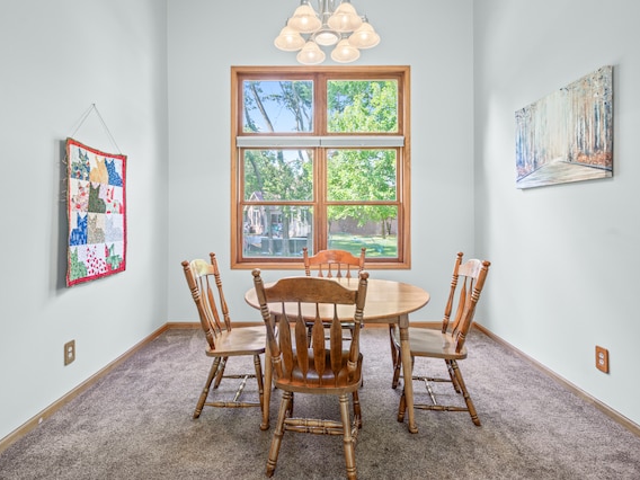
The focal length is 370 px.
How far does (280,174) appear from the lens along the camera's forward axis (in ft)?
12.5

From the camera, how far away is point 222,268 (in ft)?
12.0

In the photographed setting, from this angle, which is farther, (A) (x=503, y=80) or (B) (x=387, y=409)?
(A) (x=503, y=80)

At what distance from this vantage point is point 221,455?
5.46ft

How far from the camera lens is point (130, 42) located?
2901 millimetres

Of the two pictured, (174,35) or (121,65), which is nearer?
(121,65)

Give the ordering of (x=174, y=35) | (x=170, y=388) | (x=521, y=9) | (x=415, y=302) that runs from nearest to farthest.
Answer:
(x=415, y=302) < (x=170, y=388) < (x=521, y=9) < (x=174, y=35)

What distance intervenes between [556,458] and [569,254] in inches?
48.2

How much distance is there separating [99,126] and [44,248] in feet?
3.14

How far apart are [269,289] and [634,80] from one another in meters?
2.05

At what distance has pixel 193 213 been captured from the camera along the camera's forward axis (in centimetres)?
367

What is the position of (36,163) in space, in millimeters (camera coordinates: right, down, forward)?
(-1485, -399, 1916)

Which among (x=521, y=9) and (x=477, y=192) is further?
(x=477, y=192)

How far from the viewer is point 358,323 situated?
4.70 feet

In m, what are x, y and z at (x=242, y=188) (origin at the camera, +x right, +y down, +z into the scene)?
(-0.79, -0.53, 3.78)

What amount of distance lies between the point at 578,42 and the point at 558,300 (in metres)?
1.60

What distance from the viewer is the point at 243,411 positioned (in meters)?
2.06

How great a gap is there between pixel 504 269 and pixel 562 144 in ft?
3.83

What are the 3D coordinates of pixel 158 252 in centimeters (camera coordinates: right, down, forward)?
(-151, 12, 344)

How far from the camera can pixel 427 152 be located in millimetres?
3695

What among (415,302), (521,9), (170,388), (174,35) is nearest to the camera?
(415,302)

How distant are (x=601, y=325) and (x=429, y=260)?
5.56ft

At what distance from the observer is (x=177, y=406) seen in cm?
212
